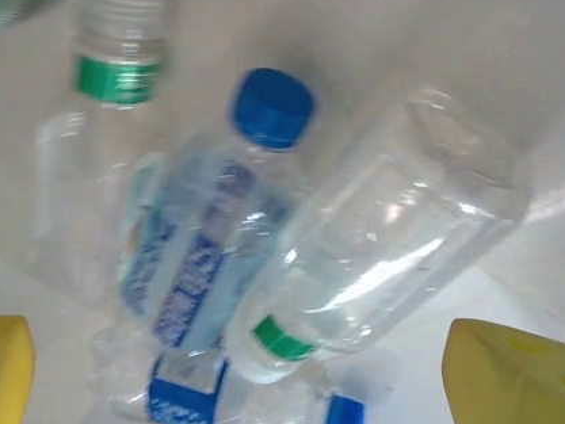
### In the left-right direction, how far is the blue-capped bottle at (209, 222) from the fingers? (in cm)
left 1.2

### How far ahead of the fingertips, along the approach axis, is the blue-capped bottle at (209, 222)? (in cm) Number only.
11.6

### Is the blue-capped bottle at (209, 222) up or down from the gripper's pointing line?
down

